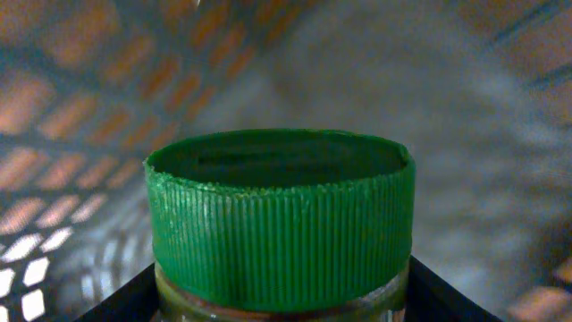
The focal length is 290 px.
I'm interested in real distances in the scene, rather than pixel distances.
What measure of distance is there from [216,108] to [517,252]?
220mm

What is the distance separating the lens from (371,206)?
6.3 cm

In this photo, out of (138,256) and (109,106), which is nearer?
(109,106)

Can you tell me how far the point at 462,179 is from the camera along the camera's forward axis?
186 millimetres

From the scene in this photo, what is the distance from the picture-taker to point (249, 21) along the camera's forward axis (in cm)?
15.9

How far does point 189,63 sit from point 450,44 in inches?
6.40

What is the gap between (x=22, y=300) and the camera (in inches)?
7.75

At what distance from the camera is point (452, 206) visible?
18.7 cm

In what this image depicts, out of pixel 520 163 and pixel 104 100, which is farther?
pixel 520 163

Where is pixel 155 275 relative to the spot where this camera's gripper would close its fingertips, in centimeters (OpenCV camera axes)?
(-3.6, -0.2, -1.5)

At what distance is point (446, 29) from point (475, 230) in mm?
131

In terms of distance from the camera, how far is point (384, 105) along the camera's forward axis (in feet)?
0.64

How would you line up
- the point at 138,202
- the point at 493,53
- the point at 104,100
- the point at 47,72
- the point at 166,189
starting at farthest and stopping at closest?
the point at 138,202 > the point at 493,53 > the point at 104,100 > the point at 47,72 > the point at 166,189

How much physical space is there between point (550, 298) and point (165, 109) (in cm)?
25.3

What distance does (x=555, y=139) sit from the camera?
0.580 ft

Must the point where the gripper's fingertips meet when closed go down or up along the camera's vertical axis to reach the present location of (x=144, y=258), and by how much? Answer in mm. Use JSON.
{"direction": "down", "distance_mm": 40}

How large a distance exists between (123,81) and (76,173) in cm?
6.7

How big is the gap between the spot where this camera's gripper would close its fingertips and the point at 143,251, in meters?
0.17

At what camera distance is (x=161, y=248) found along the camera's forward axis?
71 mm

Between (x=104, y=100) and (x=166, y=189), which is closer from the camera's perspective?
(x=166, y=189)

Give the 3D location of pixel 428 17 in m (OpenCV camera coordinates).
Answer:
(0.092, -0.094, 0.187)

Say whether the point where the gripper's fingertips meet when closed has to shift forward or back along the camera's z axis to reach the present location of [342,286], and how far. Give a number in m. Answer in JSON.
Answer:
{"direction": "back", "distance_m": 0.034}

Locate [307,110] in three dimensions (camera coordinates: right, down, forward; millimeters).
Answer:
(14, -36, 203)

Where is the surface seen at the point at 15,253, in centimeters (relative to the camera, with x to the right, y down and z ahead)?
(-16.8, 5.7, 17.7)

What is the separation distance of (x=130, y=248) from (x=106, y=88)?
14.2 cm

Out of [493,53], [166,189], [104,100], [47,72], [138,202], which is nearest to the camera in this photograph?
[166,189]

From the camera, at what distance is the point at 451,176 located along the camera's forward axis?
0.613 feet
